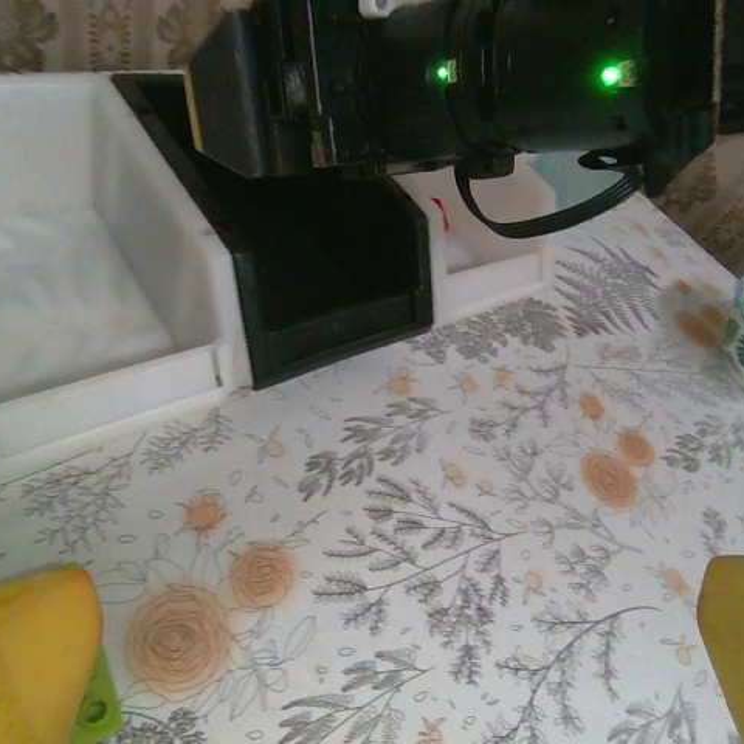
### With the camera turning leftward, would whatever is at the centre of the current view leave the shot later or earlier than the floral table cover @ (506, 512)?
later

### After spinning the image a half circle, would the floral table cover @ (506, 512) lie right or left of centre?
left

